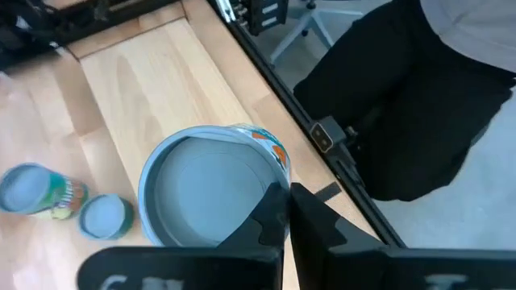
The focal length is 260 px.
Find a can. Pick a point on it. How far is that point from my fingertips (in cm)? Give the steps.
Where the fingertips would meet: at (284, 193), depth ≈ 11.0 cm
Can: at (43, 194), depth ≈ 32.1 cm
Ahead = object depth − fingertip depth = 32.1 − 11.0 = 21.1 cm
Right of the fingertips ≈ -28.0 cm
Down from the fingertips ≈ 4.0 cm
Total distance = √(ahead² + right² + down²) = √(21.1² + (-28.0)² + 4.0²) = 35.3 cm
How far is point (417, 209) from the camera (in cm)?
120.9
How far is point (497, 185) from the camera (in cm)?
126.9
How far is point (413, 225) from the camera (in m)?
1.180
